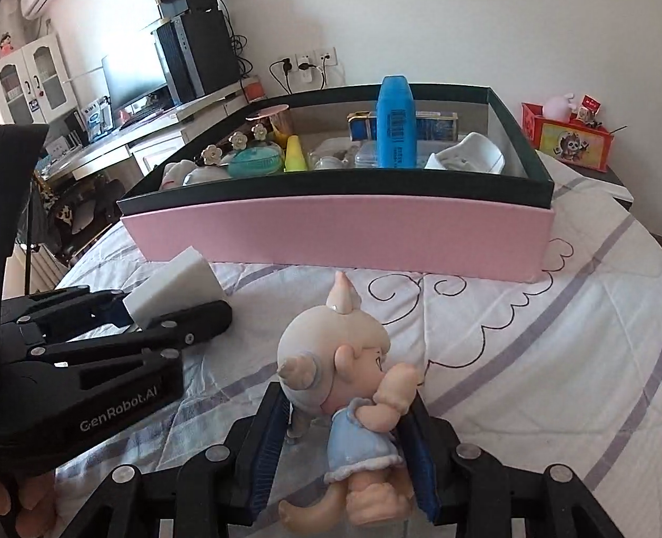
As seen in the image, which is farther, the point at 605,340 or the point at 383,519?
the point at 605,340

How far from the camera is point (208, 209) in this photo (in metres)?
0.187

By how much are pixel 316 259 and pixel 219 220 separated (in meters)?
0.065

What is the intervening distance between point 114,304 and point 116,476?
0.116 meters

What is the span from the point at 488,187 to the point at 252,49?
4.897 feet

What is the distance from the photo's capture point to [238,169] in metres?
0.256

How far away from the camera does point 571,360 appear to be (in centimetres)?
11.1

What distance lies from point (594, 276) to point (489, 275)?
70mm

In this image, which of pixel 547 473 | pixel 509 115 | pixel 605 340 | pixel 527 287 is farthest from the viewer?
pixel 509 115

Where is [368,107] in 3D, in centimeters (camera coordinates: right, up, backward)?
(4.0, 18.5, -33.7)

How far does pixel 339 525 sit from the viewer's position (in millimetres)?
86

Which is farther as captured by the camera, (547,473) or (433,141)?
(433,141)

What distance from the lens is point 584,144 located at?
0.834 metres

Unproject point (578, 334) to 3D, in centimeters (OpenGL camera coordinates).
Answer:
(11.8, -2.7, -11.9)

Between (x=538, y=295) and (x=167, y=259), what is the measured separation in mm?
254

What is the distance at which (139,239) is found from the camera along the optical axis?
0.747 feet

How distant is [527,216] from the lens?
0.423 ft

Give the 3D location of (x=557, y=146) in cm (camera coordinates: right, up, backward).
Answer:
(79.1, 46.8, -89.0)

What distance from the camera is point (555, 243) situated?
0.169m

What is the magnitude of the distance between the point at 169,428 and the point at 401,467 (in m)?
0.110

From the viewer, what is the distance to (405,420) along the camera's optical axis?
8.8cm

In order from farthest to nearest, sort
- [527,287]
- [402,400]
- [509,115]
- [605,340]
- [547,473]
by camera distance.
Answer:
[509,115]
[527,287]
[605,340]
[402,400]
[547,473]

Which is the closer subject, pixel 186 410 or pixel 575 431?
pixel 575 431
